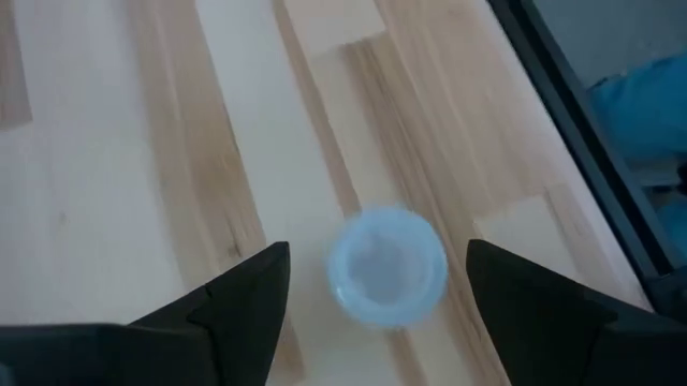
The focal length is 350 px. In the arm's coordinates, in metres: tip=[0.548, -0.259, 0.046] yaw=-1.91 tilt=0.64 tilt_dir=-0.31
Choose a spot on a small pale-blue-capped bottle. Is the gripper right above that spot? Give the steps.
Small pale-blue-capped bottle: at (388, 267)
Spot straight below the gripper: (373, 267)
Error right in the image ≈ 0.006 m
Error up in the image ≈ 0.001 m
Image right, in the arm's axes = (cos(yaw), sin(yaw)) = (cos(-1.91), sin(-1.91)) = (-0.333, -0.943)
Image up, in the arm's axes = (-sin(yaw), cos(yaw)) = (0.943, -0.333)
Move = error right × image right + error up × image up = 0.006 × (-0.333, -0.943) + 0.001 × (0.943, -0.333) = (-0.001, -0.006) m
Goal = tip + move = (0.548, -0.259) + (-0.001, -0.006) = (0.547, -0.265) m
Distance to move = √((-0.001)² + (-0.006)²) = 0.006 m
Lined up (within 0.02 m)? 0.006 < 0.02, so yes
